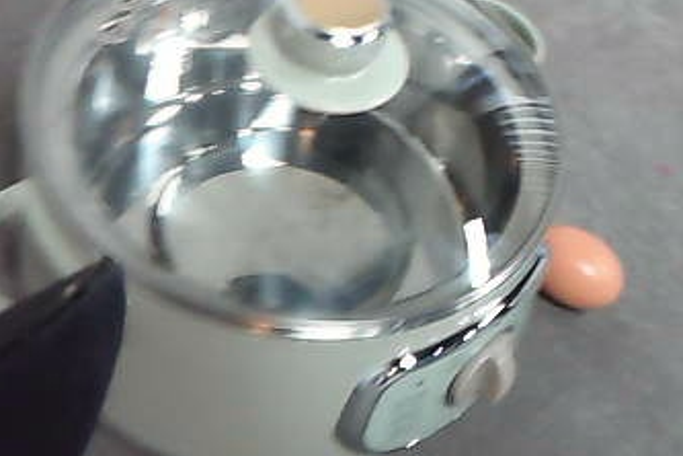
If a bug swapped left and right in a detector, which object would it wrongly call the right one, the egg at <583, 274> or the lid? Answer: the lid
If I want a cropped picture showing the egg at <583, 274> without the lid, should I cut from the left or right side? Answer: left
Pushing a blind up over this picture from the bottom, which disappears first: the egg at <583, 274> or the lid? Answer: the egg
